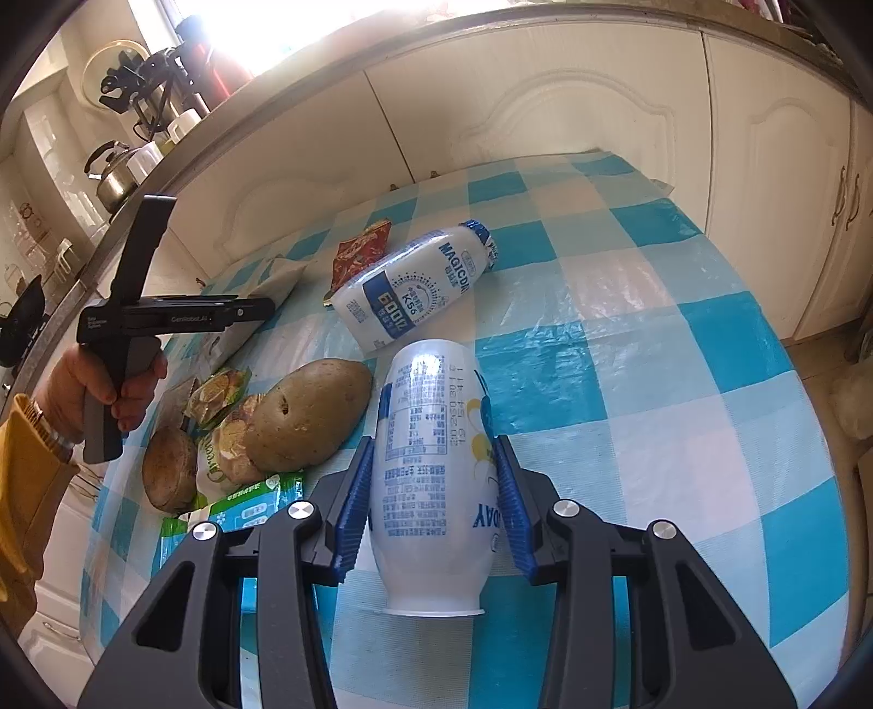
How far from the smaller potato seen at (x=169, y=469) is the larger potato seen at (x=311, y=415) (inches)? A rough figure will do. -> 5
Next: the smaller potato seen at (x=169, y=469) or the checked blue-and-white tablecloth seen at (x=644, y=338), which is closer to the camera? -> checked blue-and-white tablecloth
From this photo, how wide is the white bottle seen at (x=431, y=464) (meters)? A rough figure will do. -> 0.04
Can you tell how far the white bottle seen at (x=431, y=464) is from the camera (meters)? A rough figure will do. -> 0.09
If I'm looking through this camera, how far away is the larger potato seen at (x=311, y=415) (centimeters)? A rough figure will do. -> 15
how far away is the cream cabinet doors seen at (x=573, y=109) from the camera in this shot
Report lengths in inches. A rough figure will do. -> 11
